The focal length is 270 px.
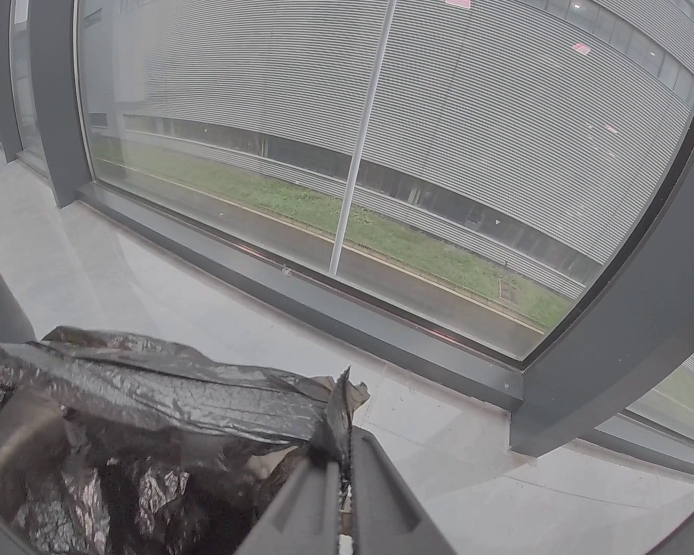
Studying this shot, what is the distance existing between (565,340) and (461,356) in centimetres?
18.4

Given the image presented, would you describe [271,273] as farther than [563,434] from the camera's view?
Yes

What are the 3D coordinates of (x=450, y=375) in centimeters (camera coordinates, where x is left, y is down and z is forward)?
(-18.1, 16.9, 43.1)

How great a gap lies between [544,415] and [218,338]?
1.842 feet

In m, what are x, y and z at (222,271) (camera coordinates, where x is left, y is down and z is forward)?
(0.254, -0.014, 0.518)

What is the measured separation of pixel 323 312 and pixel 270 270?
0.146 m

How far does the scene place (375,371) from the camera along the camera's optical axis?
45.1cm

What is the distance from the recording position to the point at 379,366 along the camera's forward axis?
0.460 meters

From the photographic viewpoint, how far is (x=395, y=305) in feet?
1.668

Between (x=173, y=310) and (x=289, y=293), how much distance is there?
0.761ft

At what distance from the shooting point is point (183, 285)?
50.2 centimetres

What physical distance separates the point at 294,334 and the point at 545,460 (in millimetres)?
527

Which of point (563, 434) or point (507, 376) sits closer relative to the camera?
point (563, 434)

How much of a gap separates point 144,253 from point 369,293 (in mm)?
533

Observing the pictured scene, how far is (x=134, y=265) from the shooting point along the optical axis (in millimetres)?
510

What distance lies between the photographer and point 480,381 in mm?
419

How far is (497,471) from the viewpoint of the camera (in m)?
0.342

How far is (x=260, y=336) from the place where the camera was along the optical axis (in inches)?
18.02

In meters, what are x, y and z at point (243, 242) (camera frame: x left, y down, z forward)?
(0.227, -0.079, 0.565)

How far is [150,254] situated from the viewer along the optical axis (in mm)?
542

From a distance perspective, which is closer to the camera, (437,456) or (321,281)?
(437,456)
